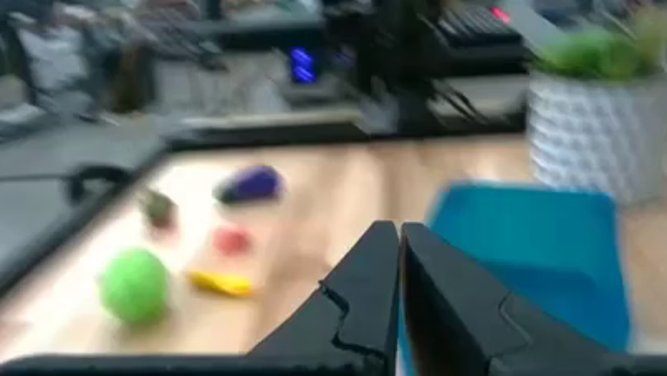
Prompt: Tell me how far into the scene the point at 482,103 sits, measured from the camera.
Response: It's about 837mm away.

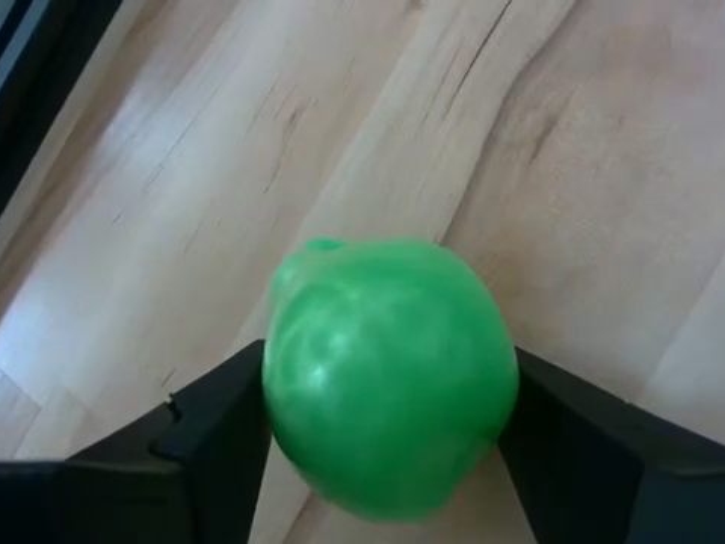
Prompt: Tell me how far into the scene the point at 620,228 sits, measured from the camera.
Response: It's about 116mm away.

